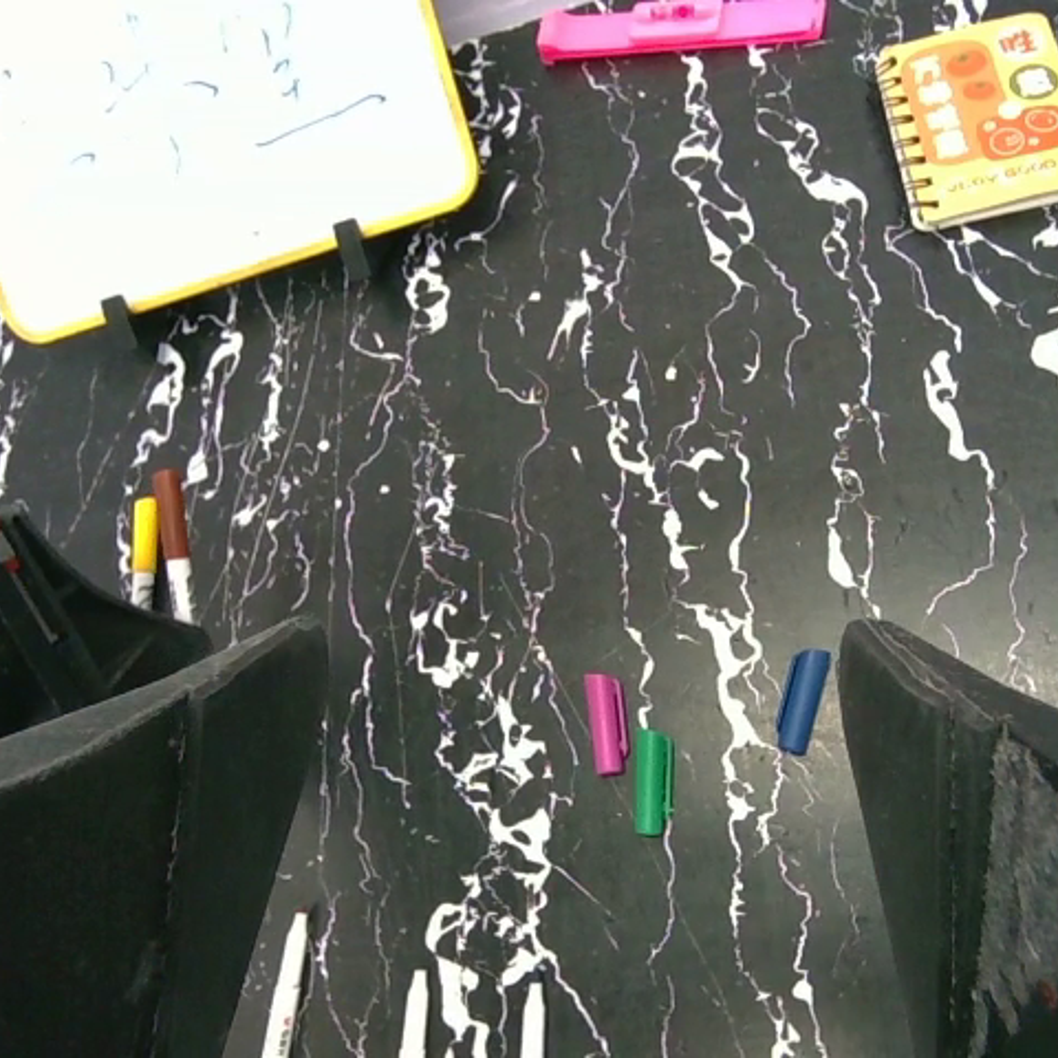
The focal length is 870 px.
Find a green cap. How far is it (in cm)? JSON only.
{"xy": [655, 748], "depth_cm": 35.2}
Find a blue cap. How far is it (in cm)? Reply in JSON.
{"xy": [801, 695], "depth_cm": 34.3}
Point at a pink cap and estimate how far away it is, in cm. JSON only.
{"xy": [600, 688], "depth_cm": 36.6}
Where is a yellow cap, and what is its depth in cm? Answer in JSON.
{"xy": [146, 512], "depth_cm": 46.4}
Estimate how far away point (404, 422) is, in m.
0.448
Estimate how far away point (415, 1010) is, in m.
0.352
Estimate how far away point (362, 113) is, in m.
0.445
